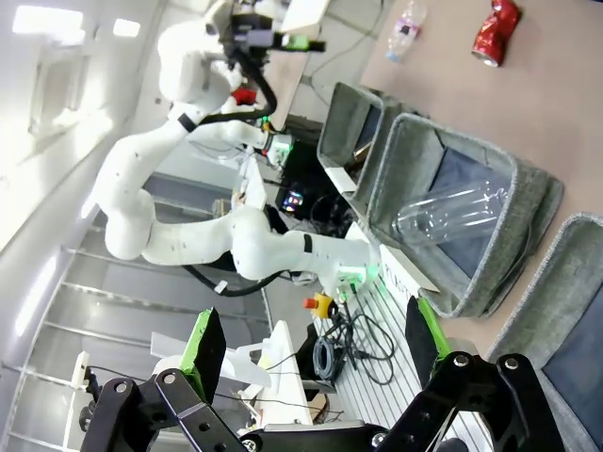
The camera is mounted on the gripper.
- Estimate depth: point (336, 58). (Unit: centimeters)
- I'd say 173.3 centimeters.
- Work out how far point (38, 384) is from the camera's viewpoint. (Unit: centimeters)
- About 220.2 centimeters.
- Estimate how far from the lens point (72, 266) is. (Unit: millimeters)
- 3395 millimeters.
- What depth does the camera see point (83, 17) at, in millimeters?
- I'd say 2238 millimeters.
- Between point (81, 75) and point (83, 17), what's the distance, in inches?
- approx 24.3 inches
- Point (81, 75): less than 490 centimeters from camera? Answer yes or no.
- Yes.
